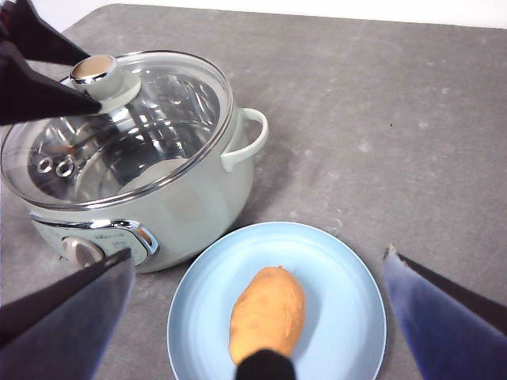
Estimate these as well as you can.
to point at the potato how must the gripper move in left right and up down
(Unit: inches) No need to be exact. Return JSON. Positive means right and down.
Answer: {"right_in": 0, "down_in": 5}
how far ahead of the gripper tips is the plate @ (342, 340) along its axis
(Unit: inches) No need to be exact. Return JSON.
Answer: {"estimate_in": 5}
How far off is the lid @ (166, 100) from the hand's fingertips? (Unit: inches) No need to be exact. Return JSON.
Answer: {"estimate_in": 14}
